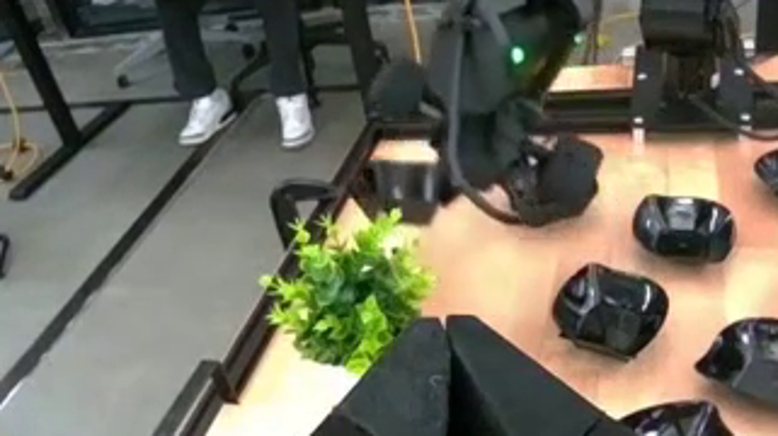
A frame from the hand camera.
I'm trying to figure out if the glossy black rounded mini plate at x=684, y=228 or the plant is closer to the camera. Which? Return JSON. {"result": "plant"}
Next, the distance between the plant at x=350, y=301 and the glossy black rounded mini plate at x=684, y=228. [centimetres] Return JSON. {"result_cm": 31.2}
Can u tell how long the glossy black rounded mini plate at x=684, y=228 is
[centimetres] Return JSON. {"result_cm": 8.1}
